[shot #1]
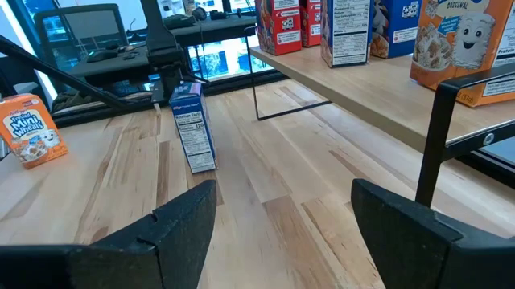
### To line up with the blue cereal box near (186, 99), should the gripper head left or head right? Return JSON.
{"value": "left"}

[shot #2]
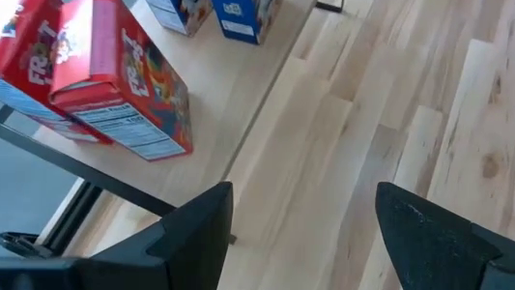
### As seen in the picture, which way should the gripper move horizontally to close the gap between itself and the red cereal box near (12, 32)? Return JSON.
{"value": "left"}

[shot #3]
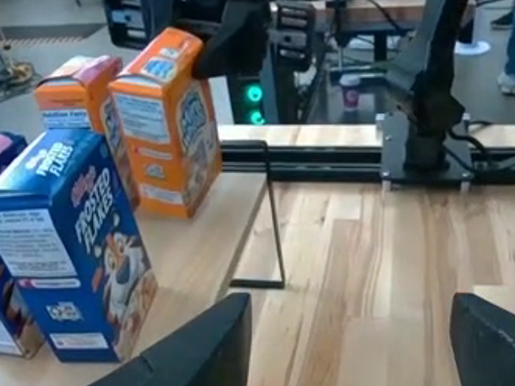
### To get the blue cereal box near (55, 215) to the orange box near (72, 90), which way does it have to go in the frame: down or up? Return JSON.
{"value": "up"}

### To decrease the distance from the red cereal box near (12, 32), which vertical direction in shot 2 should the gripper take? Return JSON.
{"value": "up"}

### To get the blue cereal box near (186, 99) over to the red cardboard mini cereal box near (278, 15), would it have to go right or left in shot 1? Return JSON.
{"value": "right"}

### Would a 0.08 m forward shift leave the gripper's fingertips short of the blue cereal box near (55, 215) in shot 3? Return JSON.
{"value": true}

